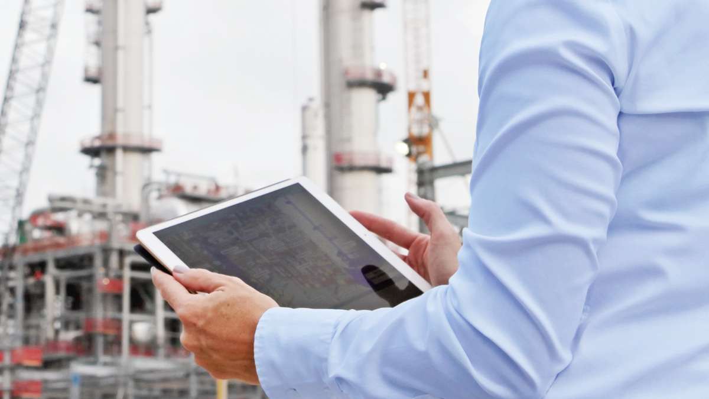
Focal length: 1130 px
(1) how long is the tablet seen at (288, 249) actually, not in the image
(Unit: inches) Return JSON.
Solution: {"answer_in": 9.8}
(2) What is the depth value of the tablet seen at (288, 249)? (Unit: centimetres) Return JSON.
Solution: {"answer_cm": 95.5}
